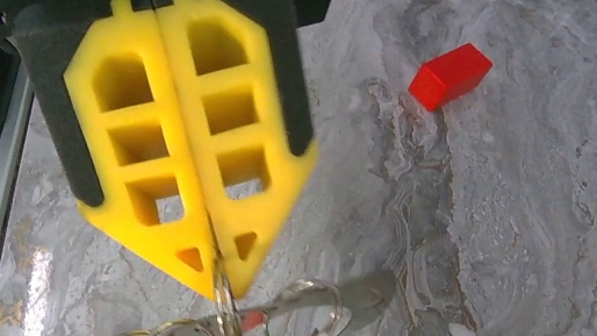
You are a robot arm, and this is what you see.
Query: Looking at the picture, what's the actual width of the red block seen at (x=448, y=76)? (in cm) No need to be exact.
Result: About 4 cm.
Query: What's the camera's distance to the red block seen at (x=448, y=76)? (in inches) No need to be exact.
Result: About 14 in.
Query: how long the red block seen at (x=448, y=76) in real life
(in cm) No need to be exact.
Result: About 7 cm.
